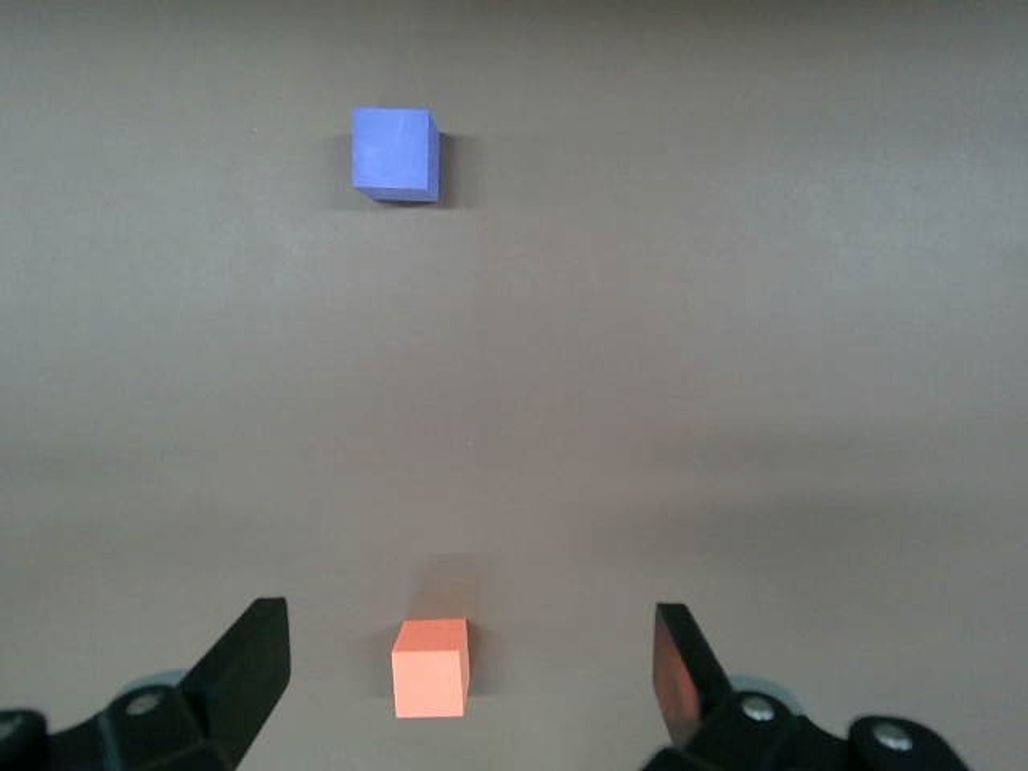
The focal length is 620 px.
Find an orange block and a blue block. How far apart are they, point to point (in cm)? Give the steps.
Orange block: at (429, 651), depth ≈ 54.2 cm
Blue block: at (394, 140), depth ≈ 47.4 cm
Gap in the image plane ≈ 42.0 cm
Depth gap = 54.2 − 47.4 = 6.8 cm
Distance = √(gap in the image plane² + depth gap²) = √(42.0² + 6.8²) = 42.5 cm
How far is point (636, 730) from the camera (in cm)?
60.7
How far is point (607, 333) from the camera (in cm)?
55.4
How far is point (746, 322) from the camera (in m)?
0.553
